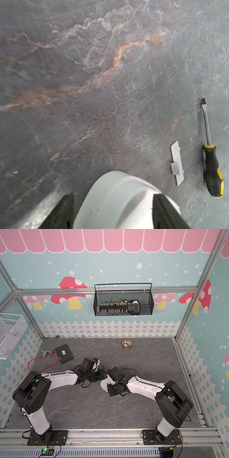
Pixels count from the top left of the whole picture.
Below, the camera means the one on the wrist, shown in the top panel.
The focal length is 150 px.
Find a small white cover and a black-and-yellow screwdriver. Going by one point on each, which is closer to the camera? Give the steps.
Small white cover: at (177, 160), depth ≈ 20.0 cm
Black-and-yellow screwdriver: at (211, 166), depth ≈ 24.3 cm
Depths: 20.0 < 24.3
Closer to the camera: small white cover
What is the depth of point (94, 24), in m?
0.12
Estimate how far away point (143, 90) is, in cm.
15.7
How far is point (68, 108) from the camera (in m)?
0.11
